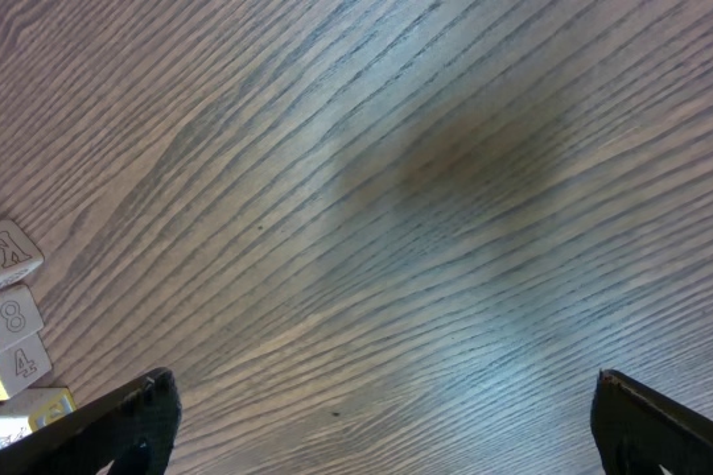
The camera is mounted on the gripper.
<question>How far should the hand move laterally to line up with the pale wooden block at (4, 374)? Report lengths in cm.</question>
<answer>Left 22 cm.</answer>
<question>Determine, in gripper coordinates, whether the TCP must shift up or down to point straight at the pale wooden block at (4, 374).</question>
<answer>Down.</answer>
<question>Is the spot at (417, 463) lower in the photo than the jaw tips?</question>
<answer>Yes.</answer>
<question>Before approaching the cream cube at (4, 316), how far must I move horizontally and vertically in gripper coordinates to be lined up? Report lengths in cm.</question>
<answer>Left 22 cm, then down 7 cm.</answer>
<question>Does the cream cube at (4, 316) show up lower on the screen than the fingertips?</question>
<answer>No.</answer>
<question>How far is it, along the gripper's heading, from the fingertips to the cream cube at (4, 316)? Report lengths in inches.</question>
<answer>Around 5 in.</answer>
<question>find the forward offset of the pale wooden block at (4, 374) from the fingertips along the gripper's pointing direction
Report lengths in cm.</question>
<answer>Around 12 cm.</answer>
